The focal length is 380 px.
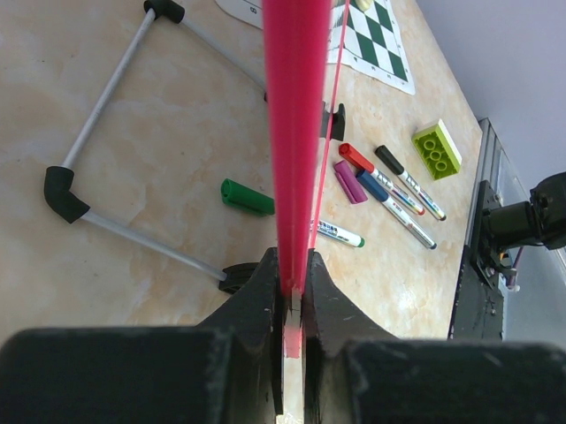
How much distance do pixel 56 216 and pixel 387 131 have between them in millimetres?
352

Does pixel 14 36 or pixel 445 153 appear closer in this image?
pixel 14 36

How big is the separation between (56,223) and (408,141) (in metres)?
0.40

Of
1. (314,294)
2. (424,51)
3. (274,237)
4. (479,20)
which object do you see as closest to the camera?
(314,294)

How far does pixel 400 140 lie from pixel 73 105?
0.35m

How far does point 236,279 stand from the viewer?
21.8 cm

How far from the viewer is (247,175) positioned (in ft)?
0.85

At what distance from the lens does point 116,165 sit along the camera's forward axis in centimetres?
19.7

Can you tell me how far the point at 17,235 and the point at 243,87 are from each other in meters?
0.18

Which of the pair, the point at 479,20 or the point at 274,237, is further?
the point at 479,20

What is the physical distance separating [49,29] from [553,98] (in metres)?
0.81

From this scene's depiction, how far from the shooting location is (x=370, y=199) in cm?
36.5

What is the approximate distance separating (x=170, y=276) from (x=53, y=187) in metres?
0.07

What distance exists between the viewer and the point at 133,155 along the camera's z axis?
0.674 feet

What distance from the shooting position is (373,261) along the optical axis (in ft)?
1.12

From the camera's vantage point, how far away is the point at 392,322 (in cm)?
33.7

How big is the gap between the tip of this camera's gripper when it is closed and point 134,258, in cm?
8.8

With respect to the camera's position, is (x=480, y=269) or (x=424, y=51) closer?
(x=480, y=269)

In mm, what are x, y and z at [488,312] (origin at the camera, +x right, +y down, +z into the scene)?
(269, 131, 490)

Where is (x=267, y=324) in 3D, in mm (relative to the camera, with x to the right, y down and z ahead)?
(-3, 24, 82)

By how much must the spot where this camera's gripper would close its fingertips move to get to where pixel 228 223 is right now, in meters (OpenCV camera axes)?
(-0.037, -0.012, 0.088)

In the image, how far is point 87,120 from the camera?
0.19 meters

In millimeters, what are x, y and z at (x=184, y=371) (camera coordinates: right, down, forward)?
(-9, 14, 34)

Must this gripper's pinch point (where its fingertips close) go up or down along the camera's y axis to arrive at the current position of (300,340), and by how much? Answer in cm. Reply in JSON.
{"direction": "down", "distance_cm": 2.2}

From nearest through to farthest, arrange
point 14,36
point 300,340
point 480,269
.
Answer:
point 300,340, point 14,36, point 480,269

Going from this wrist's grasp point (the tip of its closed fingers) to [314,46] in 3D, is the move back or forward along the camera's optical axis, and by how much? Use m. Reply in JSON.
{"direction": "back", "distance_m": 0.105}

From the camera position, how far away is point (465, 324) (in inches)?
17.20
